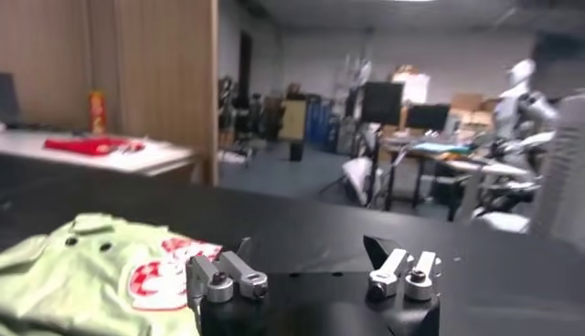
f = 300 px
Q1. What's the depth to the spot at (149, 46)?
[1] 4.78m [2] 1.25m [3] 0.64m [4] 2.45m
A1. 2

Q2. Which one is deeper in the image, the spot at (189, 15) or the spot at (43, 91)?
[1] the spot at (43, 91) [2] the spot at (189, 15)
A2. 1

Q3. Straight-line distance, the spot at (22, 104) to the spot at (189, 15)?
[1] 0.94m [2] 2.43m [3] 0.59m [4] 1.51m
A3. 1

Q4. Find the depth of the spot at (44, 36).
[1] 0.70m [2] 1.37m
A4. 2

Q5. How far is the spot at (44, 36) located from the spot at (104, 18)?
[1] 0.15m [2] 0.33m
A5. 2

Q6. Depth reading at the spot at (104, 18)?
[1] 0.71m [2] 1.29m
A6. 2

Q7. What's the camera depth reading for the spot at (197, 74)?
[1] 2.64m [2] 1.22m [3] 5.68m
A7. 2

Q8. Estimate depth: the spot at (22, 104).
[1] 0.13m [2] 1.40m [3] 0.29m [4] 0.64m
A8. 2

